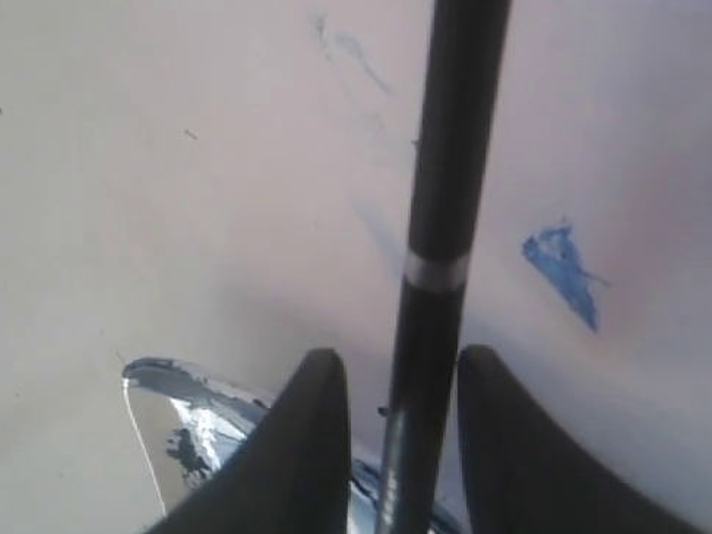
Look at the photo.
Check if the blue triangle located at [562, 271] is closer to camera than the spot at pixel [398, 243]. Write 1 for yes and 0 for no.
1

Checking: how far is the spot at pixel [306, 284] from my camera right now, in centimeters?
Approximately 20.0 cm

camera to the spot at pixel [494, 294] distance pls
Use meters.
Approximately 0.149 m

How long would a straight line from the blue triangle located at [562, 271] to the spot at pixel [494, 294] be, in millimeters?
Approximately 19 mm

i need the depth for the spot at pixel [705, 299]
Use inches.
Approximately 4.5 in

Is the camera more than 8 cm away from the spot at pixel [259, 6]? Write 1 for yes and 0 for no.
1

